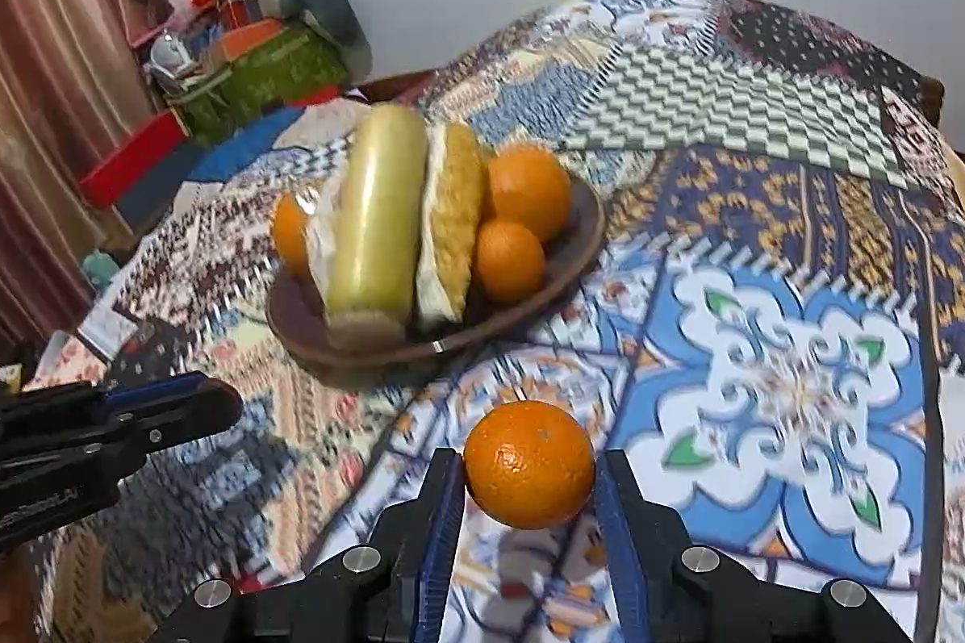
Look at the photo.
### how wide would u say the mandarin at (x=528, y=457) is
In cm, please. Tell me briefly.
The mandarin at (x=528, y=457) has a width of 3 cm.

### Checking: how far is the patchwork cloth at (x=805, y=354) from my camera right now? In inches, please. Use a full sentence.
The patchwork cloth at (x=805, y=354) is at a depth of 7 in.

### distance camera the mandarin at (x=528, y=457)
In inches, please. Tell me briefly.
The depth of the mandarin at (x=528, y=457) is 4 in.

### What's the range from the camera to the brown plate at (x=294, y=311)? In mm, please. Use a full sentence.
In camera coordinates, the brown plate at (x=294, y=311) has a depth of 253 mm.

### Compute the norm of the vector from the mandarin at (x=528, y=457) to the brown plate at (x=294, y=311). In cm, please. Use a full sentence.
Measured point to point, the mandarin at (x=528, y=457) and the brown plate at (x=294, y=311) are 19 cm apart.

